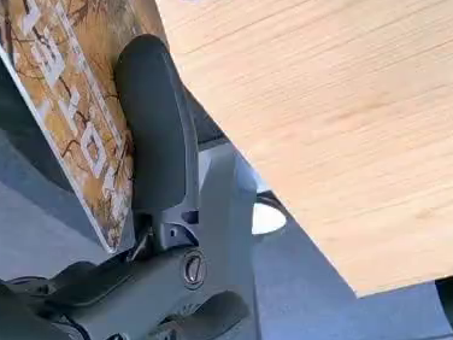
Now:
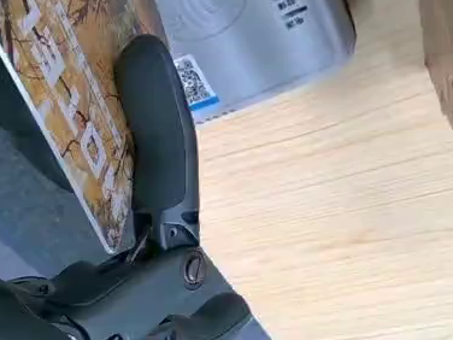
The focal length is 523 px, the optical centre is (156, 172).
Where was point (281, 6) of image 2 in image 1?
out of view
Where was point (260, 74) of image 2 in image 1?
out of view
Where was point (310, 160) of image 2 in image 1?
[323, 24]
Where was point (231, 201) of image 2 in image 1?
[249, 79]
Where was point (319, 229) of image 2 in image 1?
[336, 98]
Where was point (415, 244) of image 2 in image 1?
[428, 101]
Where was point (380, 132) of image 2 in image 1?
out of view
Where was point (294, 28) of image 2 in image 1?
out of view
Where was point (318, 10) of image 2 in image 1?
out of view
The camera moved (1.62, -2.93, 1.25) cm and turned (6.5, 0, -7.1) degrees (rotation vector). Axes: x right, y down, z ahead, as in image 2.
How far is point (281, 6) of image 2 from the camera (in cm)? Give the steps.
Match in image 1: out of view, so can't triangulate
Estimated depth ≈ 17.4 cm
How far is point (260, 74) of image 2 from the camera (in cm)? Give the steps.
Match in image 1: out of view, so can't triangulate
Estimated depth ≈ 19.6 cm
